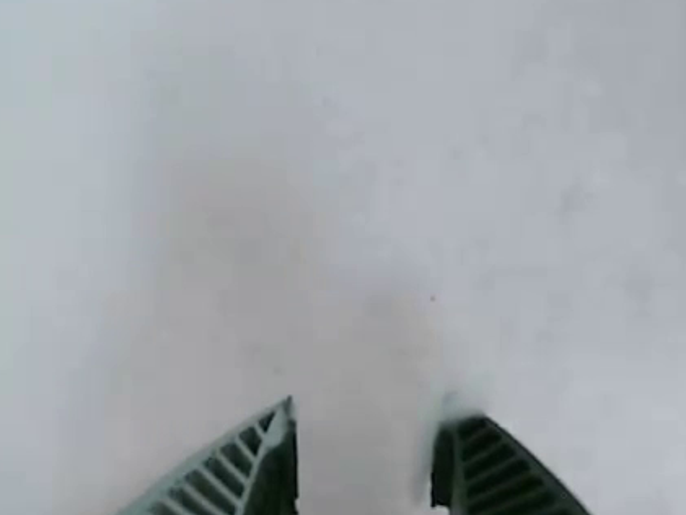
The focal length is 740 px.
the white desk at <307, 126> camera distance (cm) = 18.2
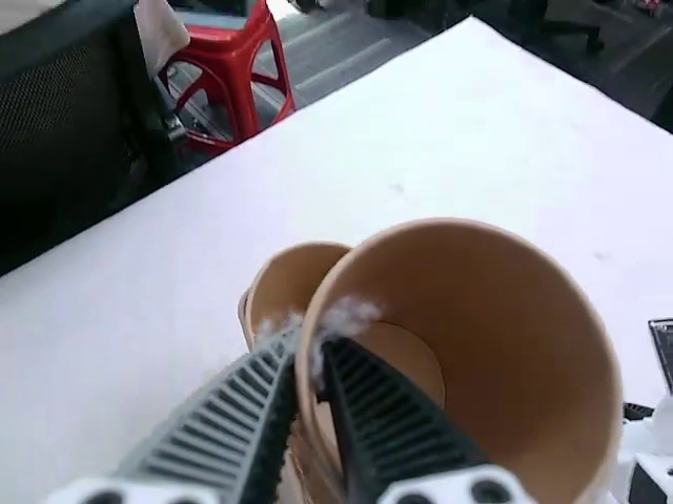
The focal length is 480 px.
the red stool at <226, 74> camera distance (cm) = 111.1
